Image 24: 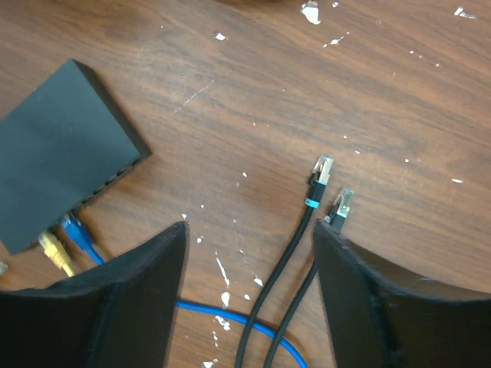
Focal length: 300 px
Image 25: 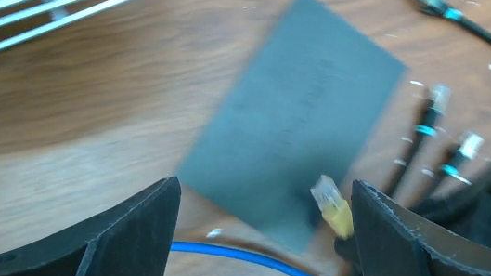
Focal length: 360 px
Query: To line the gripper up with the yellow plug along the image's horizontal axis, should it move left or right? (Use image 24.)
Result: left
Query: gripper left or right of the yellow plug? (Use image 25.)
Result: left
